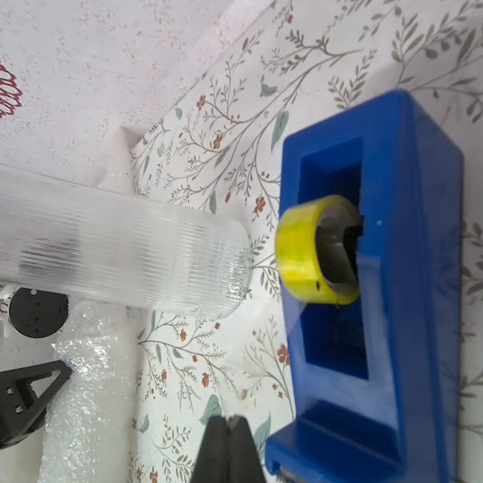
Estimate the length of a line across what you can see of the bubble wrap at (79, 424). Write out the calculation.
Physical size ~ 9.7 cm
Endpoints: (46, 419), (132, 432)
Size in the image = sqrt((132 - 46)**2 + (432 - 419)**2) = 87 px
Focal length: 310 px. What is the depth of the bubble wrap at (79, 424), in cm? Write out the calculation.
Depth = focal length * physical size / size in the image = 310 * 9.7 / 87 = 34.6 cm
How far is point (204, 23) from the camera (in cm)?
36.4
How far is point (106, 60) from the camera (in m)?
0.420
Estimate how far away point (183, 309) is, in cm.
24.8
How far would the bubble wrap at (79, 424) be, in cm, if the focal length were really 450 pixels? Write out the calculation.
Depth = focal length * physical size / size in the image = 450 * 9.7 / 87 = 50.2 cm
